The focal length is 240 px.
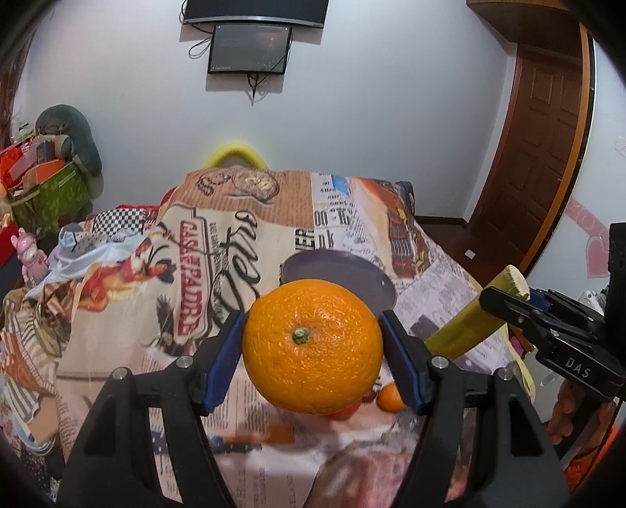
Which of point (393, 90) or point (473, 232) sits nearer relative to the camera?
point (393, 90)

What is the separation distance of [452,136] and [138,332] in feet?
6.78

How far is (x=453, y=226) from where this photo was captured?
6.769 feet

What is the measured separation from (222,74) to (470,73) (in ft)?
5.73

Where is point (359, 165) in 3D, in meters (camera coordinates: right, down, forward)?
(0.302, -0.566, 1.480)

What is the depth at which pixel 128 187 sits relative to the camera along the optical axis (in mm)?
1108

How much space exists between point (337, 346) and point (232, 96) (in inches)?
52.74

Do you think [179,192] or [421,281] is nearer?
[421,281]

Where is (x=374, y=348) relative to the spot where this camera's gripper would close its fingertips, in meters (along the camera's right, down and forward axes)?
(0.026, 0.006, -0.038)

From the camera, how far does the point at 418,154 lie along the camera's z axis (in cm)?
152.4

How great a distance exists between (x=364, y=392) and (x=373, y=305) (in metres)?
0.29

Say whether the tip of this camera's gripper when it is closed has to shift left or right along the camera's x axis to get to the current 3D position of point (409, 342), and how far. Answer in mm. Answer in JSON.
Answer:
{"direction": "right", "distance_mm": 38}

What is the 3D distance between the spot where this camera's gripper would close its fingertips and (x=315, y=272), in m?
0.28

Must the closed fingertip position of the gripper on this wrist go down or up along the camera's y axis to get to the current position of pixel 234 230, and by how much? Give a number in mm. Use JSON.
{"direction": "up", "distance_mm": 76}

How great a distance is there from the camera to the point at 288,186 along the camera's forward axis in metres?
0.64

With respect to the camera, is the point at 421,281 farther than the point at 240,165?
No

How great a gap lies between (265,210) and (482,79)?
2073 mm

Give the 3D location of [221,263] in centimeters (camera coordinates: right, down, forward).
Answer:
(-15.4, 1.9, 38.1)

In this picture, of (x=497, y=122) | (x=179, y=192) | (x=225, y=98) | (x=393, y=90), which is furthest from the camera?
(x=497, y=122)

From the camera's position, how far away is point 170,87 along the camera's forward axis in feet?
2.86

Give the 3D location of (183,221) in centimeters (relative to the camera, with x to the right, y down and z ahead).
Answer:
(-25.8, -6.0, 42.6)

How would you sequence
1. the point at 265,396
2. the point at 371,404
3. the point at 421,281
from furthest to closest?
1. the point at 421,281
2. the point at 371,404
3. the point at 265,396

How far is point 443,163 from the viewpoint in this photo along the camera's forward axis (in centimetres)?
163.3

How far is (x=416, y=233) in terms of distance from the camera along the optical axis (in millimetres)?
574

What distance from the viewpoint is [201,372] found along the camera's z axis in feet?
0.23

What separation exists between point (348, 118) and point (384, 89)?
31.9 centimetres

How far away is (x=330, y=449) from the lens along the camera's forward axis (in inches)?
7.19
